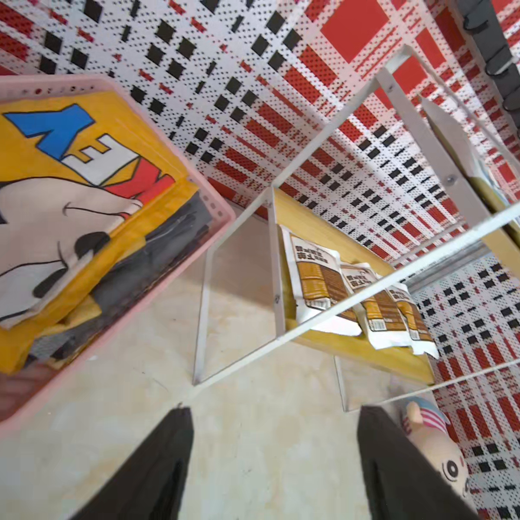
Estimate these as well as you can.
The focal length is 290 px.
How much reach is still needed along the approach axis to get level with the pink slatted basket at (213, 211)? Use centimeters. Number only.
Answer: 35
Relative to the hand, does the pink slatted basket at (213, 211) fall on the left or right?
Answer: left
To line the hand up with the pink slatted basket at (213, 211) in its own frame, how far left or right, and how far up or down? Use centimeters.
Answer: left 9, down 5
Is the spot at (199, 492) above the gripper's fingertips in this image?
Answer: no
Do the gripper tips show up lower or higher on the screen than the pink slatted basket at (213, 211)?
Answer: lower
